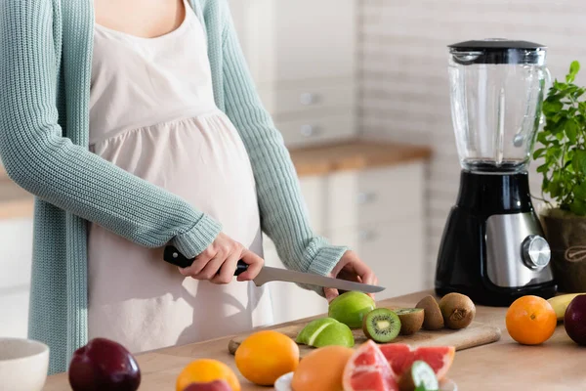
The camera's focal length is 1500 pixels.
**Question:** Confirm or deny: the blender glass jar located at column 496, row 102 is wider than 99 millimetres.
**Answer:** Yes

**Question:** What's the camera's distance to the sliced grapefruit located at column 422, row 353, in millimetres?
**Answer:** That's 1678 millimetres.

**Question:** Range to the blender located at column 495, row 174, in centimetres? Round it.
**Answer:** Looks like 217 centimetres.

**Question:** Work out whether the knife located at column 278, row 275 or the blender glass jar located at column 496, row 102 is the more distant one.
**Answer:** The blender glass jar, it's more distant.

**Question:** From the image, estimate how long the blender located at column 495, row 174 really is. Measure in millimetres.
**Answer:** Roughly 388 millimetres at its longest.

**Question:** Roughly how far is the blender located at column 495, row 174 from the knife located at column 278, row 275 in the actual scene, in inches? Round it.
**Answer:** I'd say 15 inches.

